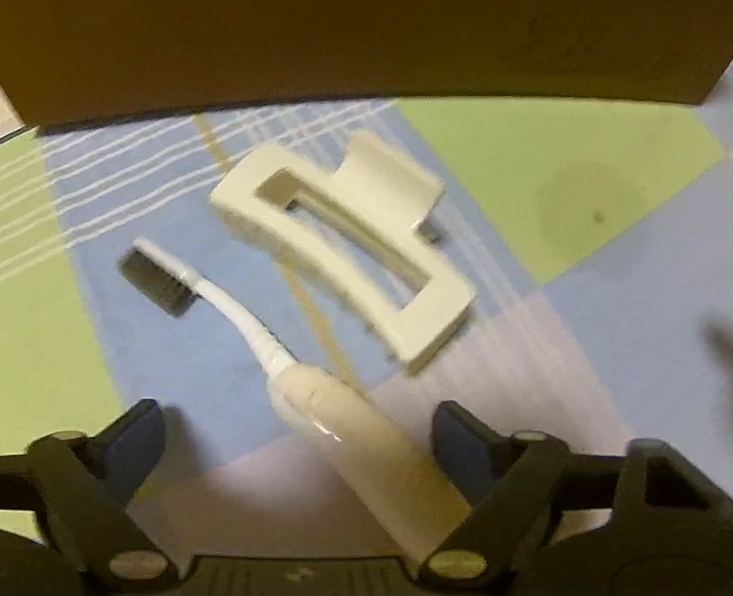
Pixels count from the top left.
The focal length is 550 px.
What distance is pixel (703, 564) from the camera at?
Depth: 0.056m.
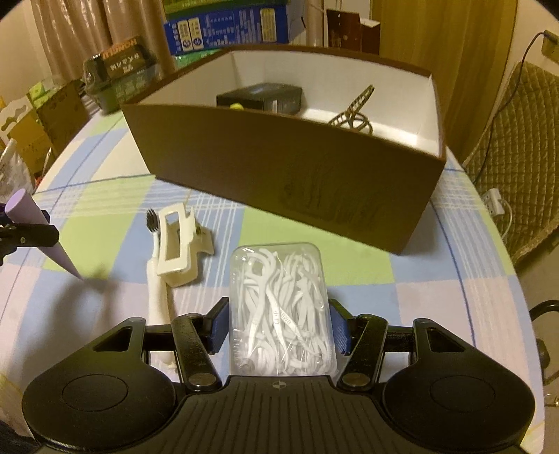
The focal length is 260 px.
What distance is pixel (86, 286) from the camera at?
Depth: 0.243m.
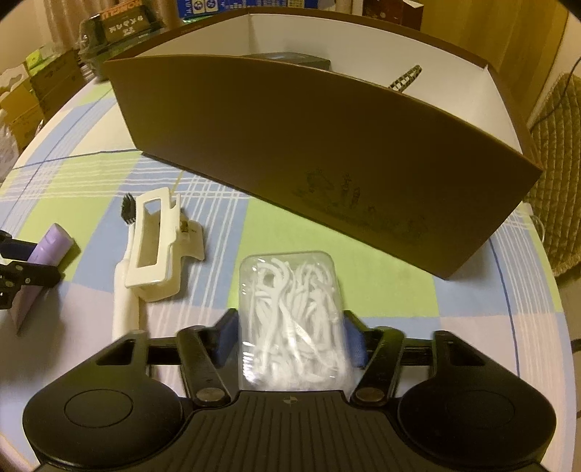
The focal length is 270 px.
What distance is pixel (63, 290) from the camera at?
Depth: 0.177m.
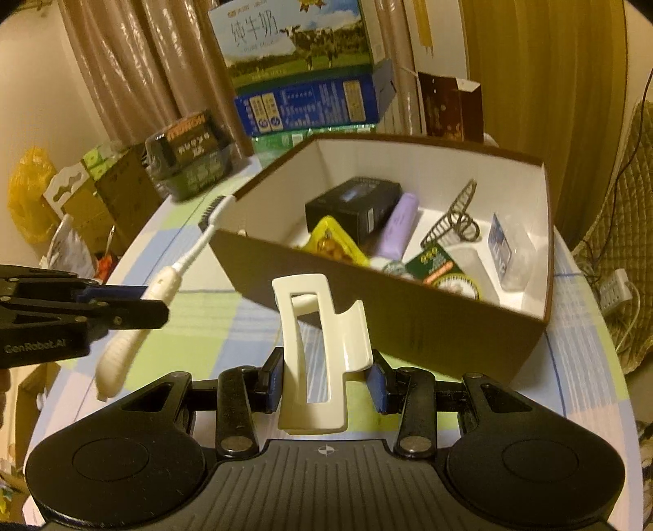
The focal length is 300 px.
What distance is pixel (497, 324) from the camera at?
Depth: 0.178m.
